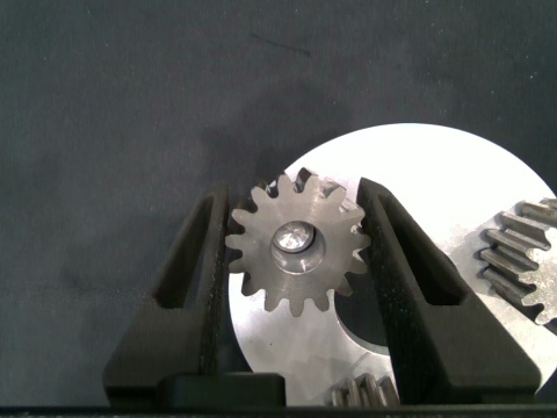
the depth at the white disc at (461, 186)?

Its depth is about 0.144 m.

The larger gear at (295, 258): more than 0.2 m from the lens or not?

nope

please estimate depth for point (320, 229)

0.104 m from the camera.

Is point (266, 376) located more distant from the camera compared to point (172, 192)?

nope

How far apart are the white disc at (461, 186) and the larger gear at (295, 258) in real space, point to point?

It comes to 0.074 m.

So how far away from us is point (94, 107) in this picture?

It's roughly 0.156 m from the lens.

